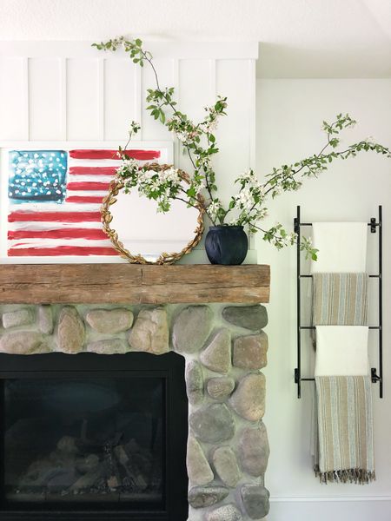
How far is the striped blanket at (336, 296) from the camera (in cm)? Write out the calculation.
Opposite edges: (311, 300), (367, 300)
Actual span: about 29.3 cm
Span in the image = 367 - 311 = 56 px
Focal length: about 510 px
Distance = focal length * actual span / span in the image = 510 * 29.3 / 56 = 266.8 cm
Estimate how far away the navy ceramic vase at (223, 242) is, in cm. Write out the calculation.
Opposite edges: (204, 245), (248, 245)
Actual span: about 18.6 cm
Span in the image = 248 - 204 = 44 px
Distance = focal length * actual span / span in the image = 510 * 18.6 / 44 = 215.6 cm
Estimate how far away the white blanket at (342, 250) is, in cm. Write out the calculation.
Opposite edges: (313, 244), (367, 244)
Actual span: about 28.2 cm
Span in the image = 367 - 313 = 54 px
Distance = focal length * actual span / span in the image = 510 * 28.2 / 54 = 266.3 cm
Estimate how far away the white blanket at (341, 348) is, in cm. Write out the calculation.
Opposite edges: (315, 351), (368, 351)
Actual span: about 27.2 cm
Span in the image = 368 - 315 = 53 px
Distance = focal length * actual span / span in the image = 510 * 27.2 / 53 = 261.7 cm
